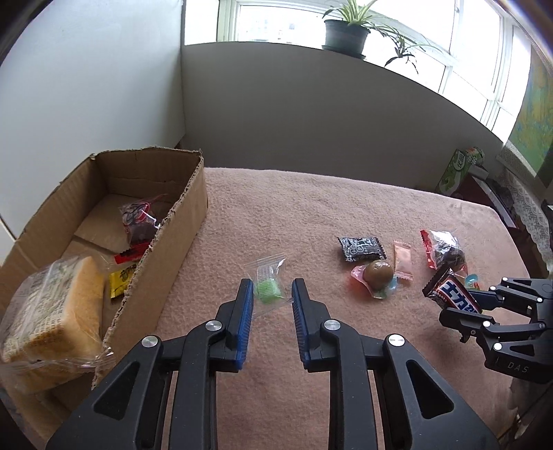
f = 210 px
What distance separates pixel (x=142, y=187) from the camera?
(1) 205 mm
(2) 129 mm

(1) 205 mm

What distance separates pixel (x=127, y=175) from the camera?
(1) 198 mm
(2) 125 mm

(1) 198 mm

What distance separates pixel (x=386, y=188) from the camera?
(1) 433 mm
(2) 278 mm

(2) 278 mm

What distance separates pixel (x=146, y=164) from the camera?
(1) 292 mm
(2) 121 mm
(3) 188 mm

(3) 188 mm

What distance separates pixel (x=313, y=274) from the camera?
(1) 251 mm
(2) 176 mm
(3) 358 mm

(2) 176 mm

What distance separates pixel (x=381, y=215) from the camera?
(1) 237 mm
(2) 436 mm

(1) 237 mm

